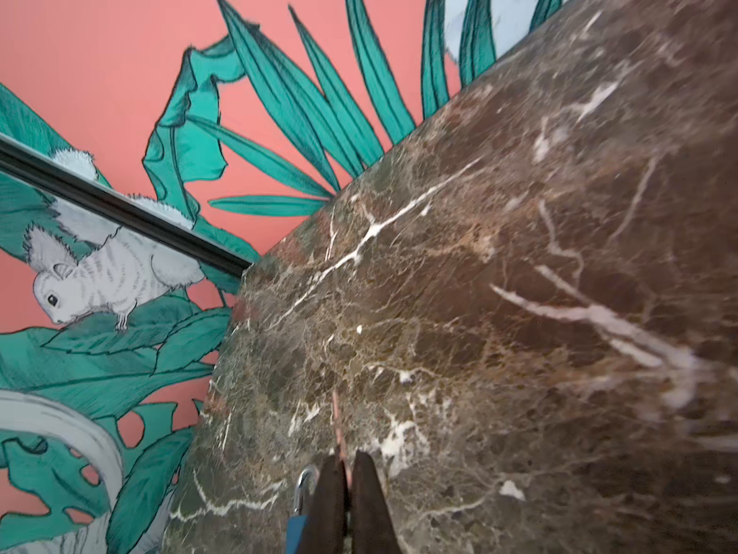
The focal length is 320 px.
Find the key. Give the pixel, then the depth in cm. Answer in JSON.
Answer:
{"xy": [336, 419], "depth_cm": 21.9}

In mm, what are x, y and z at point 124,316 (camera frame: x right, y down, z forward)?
(-382, 58, 466)

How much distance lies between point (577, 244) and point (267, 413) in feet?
0.908

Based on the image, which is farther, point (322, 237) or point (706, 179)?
point (322, 237)

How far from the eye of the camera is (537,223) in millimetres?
167

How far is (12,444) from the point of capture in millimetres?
348

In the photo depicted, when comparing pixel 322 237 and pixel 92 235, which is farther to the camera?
pixel 92 235

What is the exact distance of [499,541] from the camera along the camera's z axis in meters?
0.123

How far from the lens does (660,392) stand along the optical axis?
11.0 centimetres

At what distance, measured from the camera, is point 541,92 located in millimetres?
199

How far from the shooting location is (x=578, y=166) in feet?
0.536

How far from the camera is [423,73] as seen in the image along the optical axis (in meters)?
0.295

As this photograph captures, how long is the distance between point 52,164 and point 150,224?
141 millimetres

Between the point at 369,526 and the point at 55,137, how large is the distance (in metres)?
0.582

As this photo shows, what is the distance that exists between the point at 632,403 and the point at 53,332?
599 mm

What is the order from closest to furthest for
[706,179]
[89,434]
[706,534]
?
[706,534] → [706,179] → [89,434]

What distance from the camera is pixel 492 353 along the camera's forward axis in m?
0.156

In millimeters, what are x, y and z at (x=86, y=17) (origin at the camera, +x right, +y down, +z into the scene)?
(-260, -223, 281)
